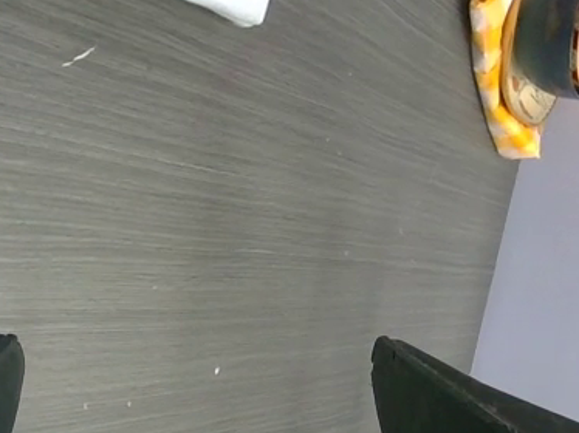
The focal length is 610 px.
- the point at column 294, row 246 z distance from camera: 48.9 centimetres
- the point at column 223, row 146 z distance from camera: 41.1 centimetres
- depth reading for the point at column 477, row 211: 76.6 centimetres
